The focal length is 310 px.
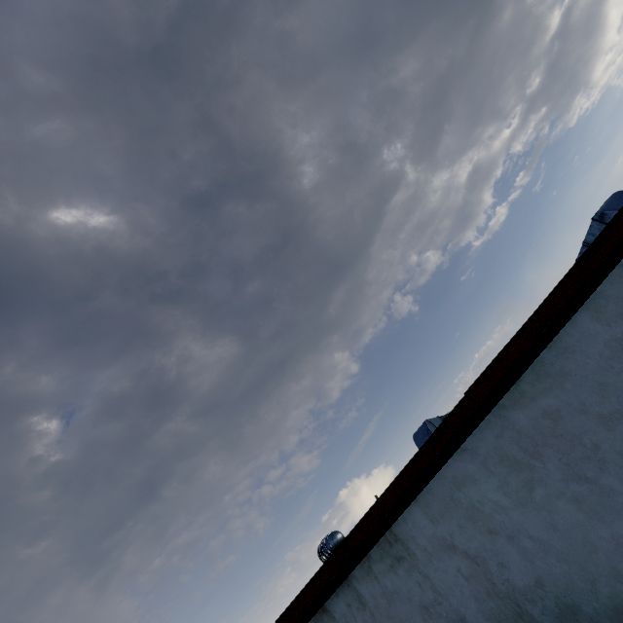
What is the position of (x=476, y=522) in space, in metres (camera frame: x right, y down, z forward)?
(1.58, 2.02, 2.99)

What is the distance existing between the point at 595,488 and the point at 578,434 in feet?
1.37

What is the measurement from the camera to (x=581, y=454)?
2689mm

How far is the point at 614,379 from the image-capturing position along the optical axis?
268cm

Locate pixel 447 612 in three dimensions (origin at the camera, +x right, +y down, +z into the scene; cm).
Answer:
(129, 286, 296)

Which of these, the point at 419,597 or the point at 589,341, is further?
the point at 419,597

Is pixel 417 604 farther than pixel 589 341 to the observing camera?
Yes

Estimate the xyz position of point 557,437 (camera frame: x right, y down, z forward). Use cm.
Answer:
(221, 113, 280)

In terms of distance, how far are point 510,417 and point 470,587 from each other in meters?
1.62

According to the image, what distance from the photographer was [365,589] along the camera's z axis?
11.1ft

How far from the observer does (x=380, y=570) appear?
3.35 meters

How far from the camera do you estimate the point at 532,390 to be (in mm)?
2969

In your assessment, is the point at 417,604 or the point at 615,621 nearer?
the point at 615,621

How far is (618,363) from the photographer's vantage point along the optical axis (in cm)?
269

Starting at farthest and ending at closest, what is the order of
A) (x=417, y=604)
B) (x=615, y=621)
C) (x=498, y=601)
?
(x=417, y=604) > (x=498, y=601) > (x=615, y=621)

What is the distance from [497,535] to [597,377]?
1698 mm

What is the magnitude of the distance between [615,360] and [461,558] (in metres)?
2.30

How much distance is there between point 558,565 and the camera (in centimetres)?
262

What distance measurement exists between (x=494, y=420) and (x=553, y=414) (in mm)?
480

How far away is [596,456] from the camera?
264 centimetres

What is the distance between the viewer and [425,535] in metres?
3.19

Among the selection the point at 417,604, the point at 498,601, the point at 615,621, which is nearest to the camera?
the point at 615,621

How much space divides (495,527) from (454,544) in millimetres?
447
